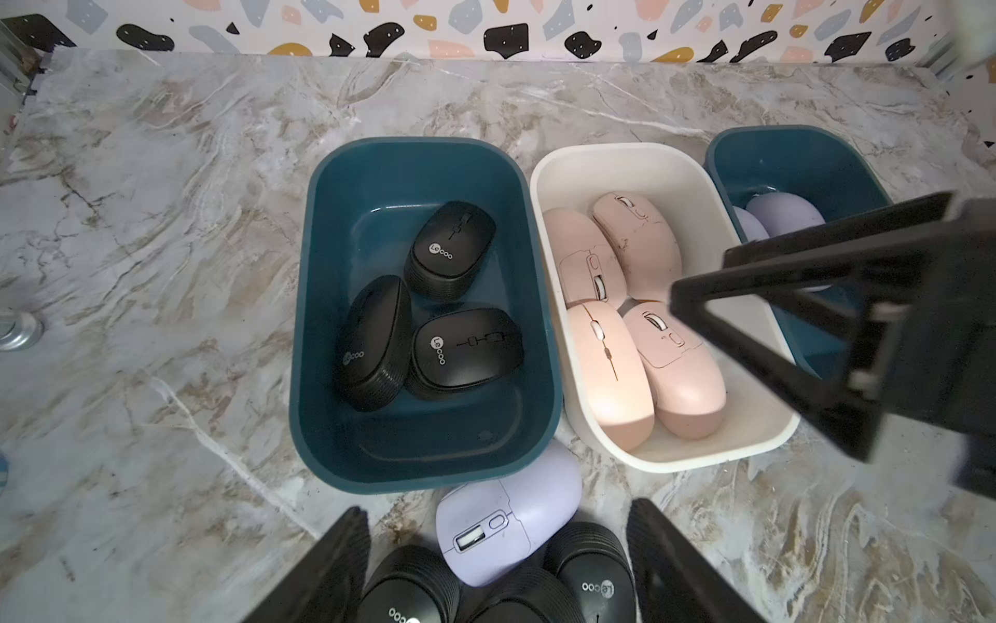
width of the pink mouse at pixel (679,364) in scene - 2.1 inches
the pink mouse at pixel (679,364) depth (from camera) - 10.5 inches
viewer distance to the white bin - 12.4 inches
